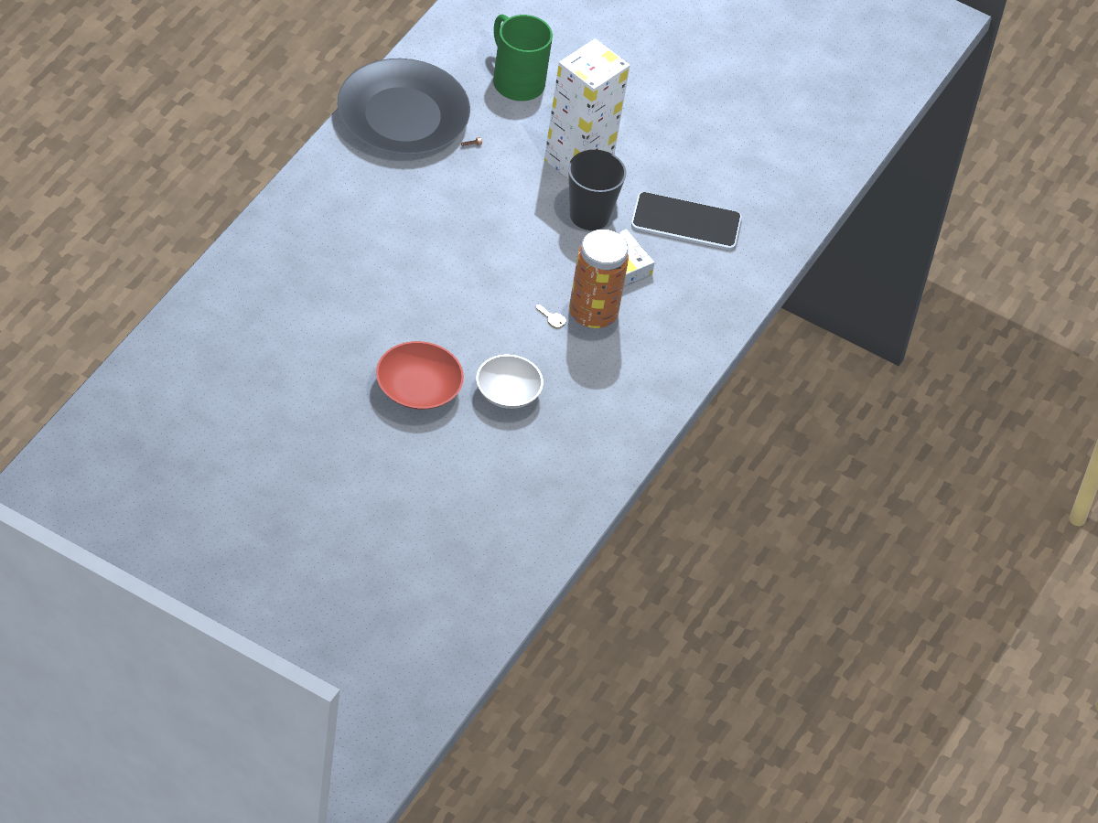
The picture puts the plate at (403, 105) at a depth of 16.5 ft.
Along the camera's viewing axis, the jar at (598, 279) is 15.5 ft out.
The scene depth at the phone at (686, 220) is 16.2 ft.
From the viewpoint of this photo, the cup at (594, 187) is 16.2 ft away.
